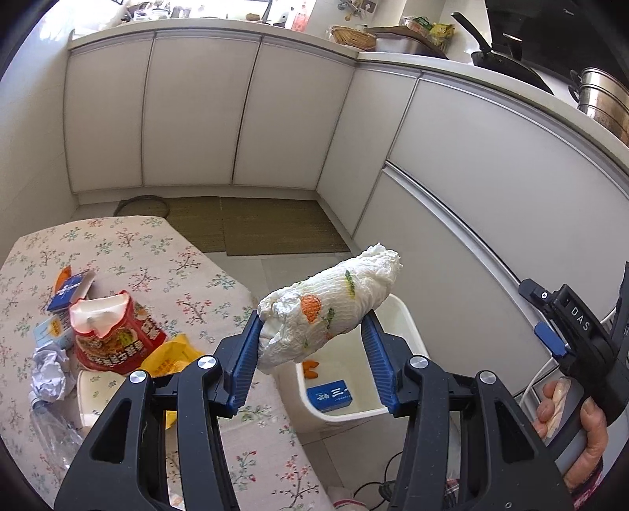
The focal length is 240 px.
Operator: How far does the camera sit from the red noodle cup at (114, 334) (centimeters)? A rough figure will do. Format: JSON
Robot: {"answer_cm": 18}
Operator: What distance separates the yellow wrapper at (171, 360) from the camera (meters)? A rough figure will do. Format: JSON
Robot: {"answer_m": 0.23}
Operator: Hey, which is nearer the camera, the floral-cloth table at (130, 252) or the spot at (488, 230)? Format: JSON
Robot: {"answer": "floral-cloth table at (130, 252)"}
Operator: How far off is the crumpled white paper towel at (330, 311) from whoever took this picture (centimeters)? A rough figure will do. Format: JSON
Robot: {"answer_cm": 10}
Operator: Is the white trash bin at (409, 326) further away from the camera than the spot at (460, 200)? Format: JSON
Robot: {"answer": false}
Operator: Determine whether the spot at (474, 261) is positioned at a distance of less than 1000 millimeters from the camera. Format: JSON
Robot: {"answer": true}
